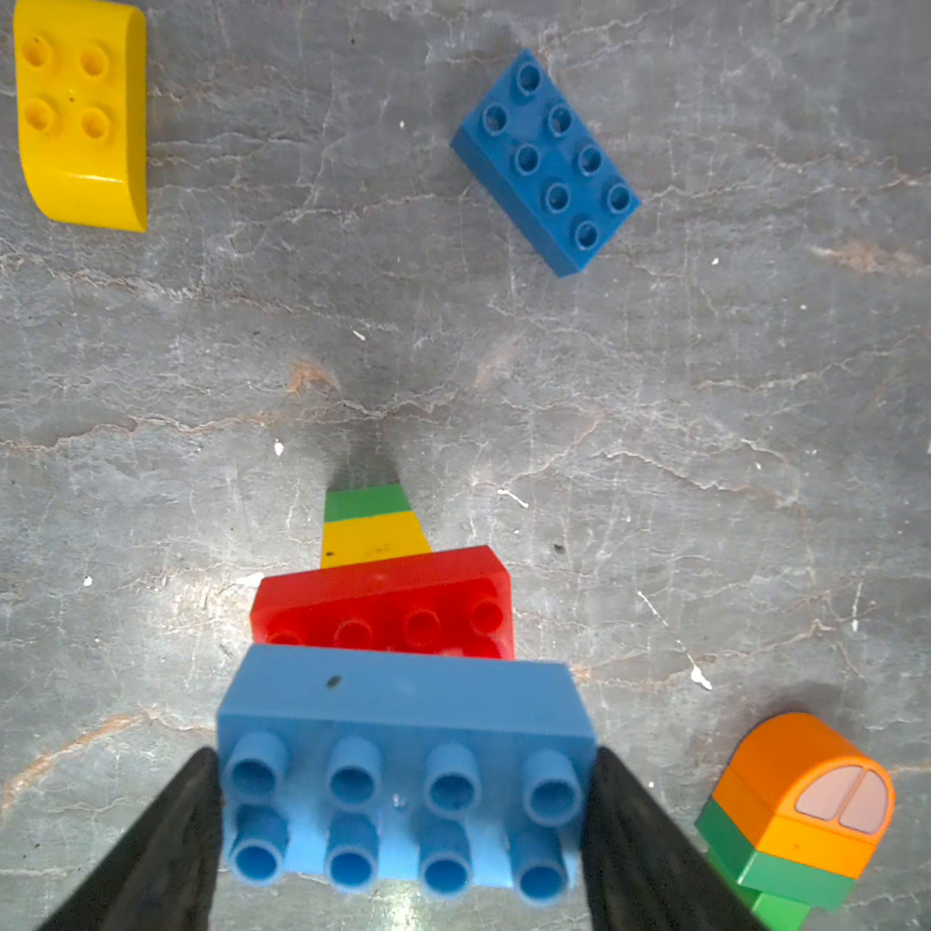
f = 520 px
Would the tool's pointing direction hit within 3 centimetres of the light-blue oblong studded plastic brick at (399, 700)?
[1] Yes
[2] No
[1] Yes
